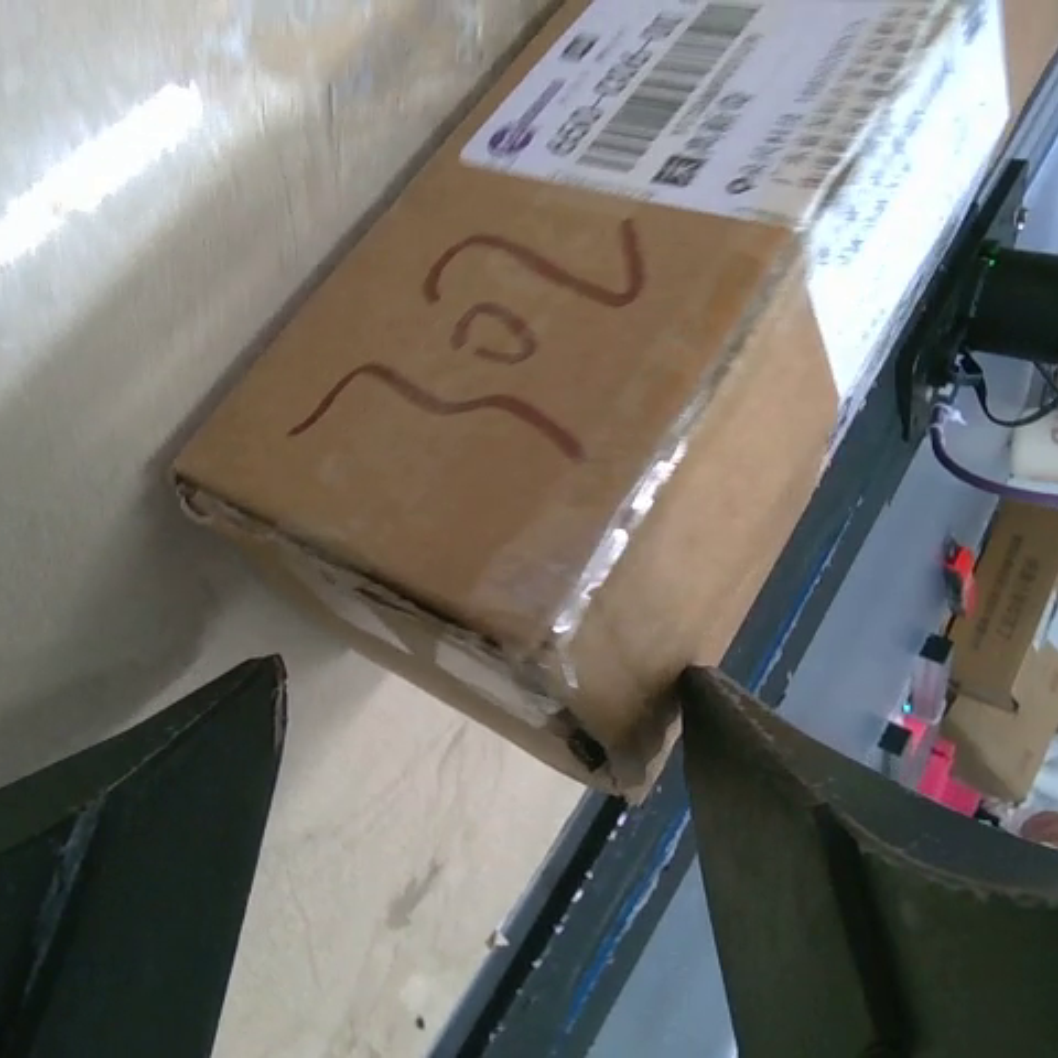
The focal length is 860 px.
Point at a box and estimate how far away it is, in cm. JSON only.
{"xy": [527, 446], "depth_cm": 11.7}
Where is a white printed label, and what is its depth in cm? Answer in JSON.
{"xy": [832, 120], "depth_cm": 13.3}
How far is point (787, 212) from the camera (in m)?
0.13
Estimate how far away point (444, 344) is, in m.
0.13
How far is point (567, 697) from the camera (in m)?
0.11
